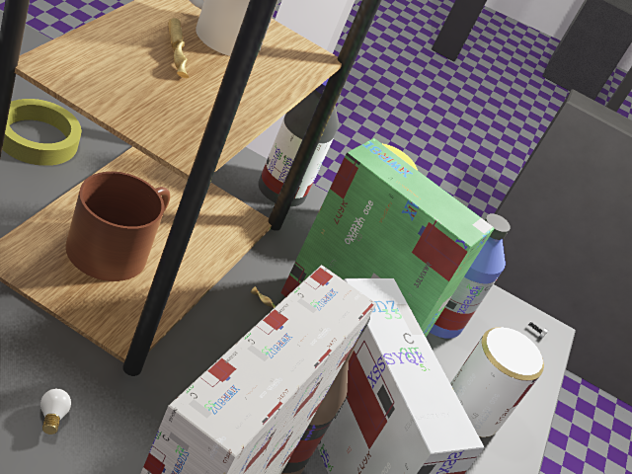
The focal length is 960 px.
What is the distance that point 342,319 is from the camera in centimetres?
68.7

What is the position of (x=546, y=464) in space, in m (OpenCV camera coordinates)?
(0.539, 0.532, 2.249)

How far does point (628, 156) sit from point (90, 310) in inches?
59.68

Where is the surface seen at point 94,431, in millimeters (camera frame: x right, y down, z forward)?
(-209, 183, 909)

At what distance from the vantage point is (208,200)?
1.210 meters

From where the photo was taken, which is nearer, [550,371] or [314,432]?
[314,432]

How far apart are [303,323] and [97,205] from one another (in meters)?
0.486

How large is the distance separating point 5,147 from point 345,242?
0.428m

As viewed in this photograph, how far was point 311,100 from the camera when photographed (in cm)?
118.6

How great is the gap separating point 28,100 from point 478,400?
2.157 ft

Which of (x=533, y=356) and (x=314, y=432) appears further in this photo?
(x=533, y=356)

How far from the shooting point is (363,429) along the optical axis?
0.908 m

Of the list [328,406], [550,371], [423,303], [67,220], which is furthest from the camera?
[550,371]

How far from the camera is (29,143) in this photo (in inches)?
44.93

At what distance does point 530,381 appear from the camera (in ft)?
3.345

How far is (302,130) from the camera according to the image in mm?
1192

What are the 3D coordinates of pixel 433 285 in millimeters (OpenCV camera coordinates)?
(122, 51, 1005)

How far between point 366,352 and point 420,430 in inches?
4.11

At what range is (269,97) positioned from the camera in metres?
0.963

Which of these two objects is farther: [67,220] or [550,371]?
[550,371]

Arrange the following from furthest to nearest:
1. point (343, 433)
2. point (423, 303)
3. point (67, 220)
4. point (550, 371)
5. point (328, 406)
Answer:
point (550, 371) → point (67, 220) → point (423, 303) → point (343, 433) → point (328, 406)

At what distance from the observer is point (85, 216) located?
1.006 meters

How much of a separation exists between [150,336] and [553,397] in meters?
0.519
